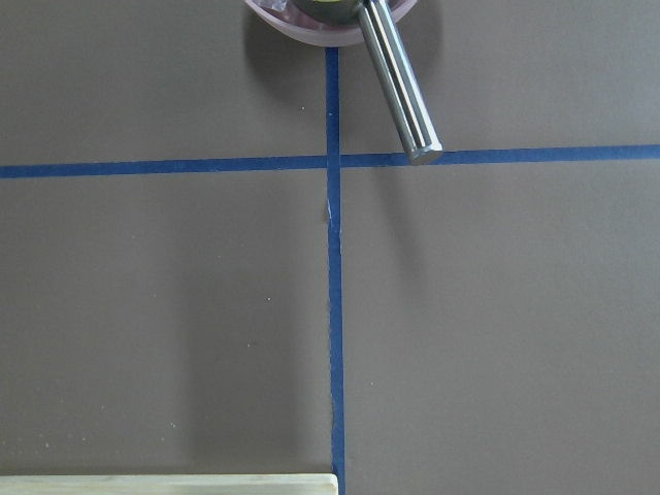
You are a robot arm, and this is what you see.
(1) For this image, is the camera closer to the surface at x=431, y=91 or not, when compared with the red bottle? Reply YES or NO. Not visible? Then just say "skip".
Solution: skip
(2) What is the direct line distance between the surface at x=536, y=170 and the surface at x=380, y=208?
Solution: 123 mm
